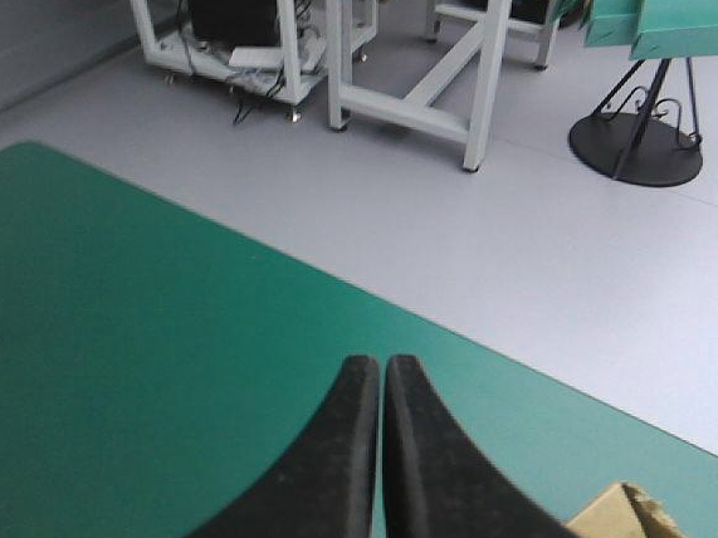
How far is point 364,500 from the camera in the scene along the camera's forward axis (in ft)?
0.262

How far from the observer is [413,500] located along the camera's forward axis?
76 millimetres

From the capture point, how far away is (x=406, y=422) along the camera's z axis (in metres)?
0.094

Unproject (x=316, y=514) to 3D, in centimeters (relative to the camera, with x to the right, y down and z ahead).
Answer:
(-0.5, 2.7, 7.0)

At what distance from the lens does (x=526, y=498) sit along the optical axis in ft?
0.245

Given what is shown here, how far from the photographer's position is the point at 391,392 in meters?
0.105

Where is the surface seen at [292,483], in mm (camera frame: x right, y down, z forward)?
(-8, 26, 79)

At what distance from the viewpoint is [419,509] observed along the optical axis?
0.073 metres

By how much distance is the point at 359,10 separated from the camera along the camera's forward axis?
94.02 inches

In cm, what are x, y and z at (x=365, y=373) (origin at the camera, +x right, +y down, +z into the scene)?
(0.1, 1.8, 11.0)

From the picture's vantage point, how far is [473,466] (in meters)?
0.083

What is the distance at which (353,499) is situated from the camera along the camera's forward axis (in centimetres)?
7.6
